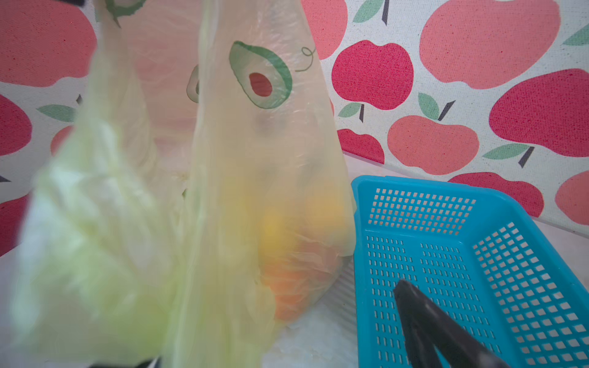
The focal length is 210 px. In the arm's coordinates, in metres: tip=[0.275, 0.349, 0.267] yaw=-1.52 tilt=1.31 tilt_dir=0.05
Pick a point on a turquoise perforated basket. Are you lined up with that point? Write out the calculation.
Turquoise perforated basket: at (446, 254)
Where the gripper would land if lowered vertically: below the image
Offset right in the image ≈ 0.274 m
Offset up in the image ≈ 0.159 m
Image right, in the arm's axes = (cos(yaw), sin(yaw)) = (cos(-1.52), sin(-1.52)) = (0.051, -0.999)
Image up, in the arm's axes = (-sin(yaw), cos(yaw)) = (0.999, 0.051)
Move = offset right × image right + offset up × image up = 0.274 × (0.051, -0.999) + 0.159 × (0.999, 0.051) = (0.173, -0.266) m
New position = tip + move = (0.275, 0.349) + (0.173, -0.266) = (0.448, 0.083) m
Distance to move = √(0.173² + (-0.266)²) = 0.317 m
Lined up (within 0.02 m)? 0.317 ≥ 0.02, so no
